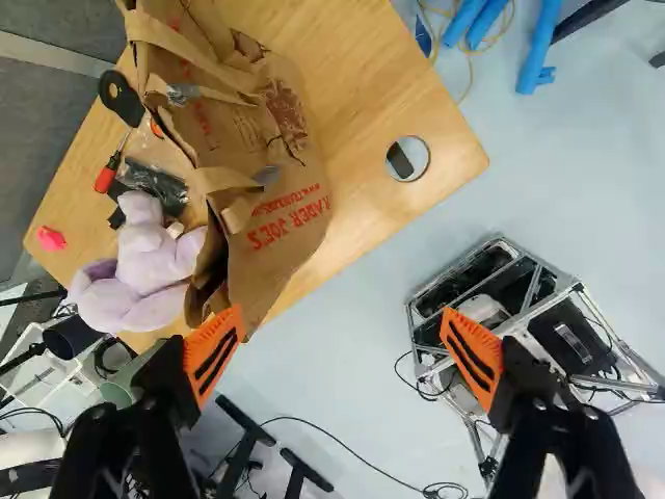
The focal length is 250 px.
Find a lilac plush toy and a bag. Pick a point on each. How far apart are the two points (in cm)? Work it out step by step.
Lilac plush toy: pixel (132, 291), depth ~ 50.3 cm
Bag: pixel (222, 96), depth ~ 24.7 cm
Gap across the image ~ 38.7 cm
Depth gap = 50.3 - 24.7 = 25.6 cm
Distance = sqrt(gap across the image**2 + depth gap**2) = sqrt(38.7**2 + 25.6**2) = 46.4 cm
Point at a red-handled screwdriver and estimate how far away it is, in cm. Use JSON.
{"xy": [105, 179], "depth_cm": 53.2}
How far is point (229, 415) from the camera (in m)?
1.88
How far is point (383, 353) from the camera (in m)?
1.52
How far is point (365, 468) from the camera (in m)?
1.95
